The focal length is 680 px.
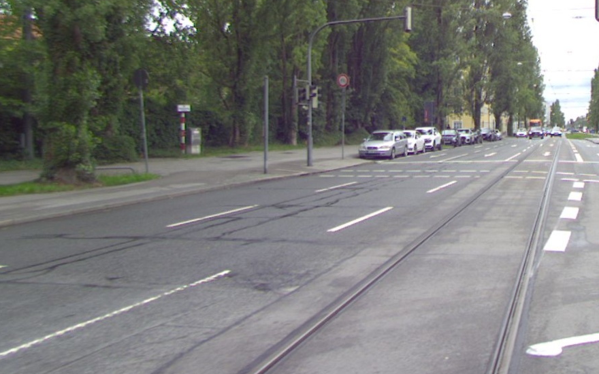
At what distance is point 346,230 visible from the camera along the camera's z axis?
977 centimetres

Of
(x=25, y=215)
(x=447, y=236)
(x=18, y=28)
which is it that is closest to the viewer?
(x=447, y=236)

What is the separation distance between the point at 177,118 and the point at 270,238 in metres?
26.8

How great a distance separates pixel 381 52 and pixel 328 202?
43.5m

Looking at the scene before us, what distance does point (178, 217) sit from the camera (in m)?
12.3

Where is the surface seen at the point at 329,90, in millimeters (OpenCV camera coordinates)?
(2229, -6812, 49353)

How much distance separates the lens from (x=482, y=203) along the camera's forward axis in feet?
40.6

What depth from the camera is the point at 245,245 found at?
9.00 metres

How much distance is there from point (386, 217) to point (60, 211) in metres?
6.37

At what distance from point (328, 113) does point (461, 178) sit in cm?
3177

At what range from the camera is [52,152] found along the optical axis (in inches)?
706

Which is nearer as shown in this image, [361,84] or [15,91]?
[15,91]

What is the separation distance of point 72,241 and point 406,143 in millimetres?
28350

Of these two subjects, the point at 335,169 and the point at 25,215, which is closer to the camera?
the point at 25,215

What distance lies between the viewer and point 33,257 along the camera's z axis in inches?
356

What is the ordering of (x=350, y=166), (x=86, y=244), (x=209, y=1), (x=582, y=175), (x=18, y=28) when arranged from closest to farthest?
1. (x=86, y=244)
2. (x=582, y=175)
3. (x=18, y=28)
4. (x=350, y=166)
5. (x=209, y=1)

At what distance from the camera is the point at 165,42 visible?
1271 inches

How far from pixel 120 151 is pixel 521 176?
16.0 m

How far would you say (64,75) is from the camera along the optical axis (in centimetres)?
1778

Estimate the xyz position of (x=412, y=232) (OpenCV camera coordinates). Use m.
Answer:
(1.57, 0.62, 9.29)

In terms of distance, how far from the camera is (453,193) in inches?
568

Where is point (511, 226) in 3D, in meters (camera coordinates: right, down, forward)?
(3.03, 0.57, 9.40)

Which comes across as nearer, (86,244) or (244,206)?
(86,244)
